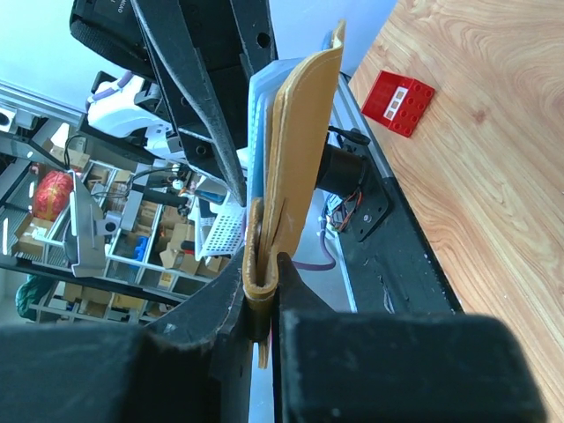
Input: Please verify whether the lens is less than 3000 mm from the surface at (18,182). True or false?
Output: false
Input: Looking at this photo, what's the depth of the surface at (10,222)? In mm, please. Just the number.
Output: 4429
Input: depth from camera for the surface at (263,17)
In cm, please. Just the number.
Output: 19.7
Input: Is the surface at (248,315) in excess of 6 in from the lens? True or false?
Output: false
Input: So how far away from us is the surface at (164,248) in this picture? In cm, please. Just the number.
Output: 438.9
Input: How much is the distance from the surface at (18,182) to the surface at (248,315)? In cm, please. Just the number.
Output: 557.7
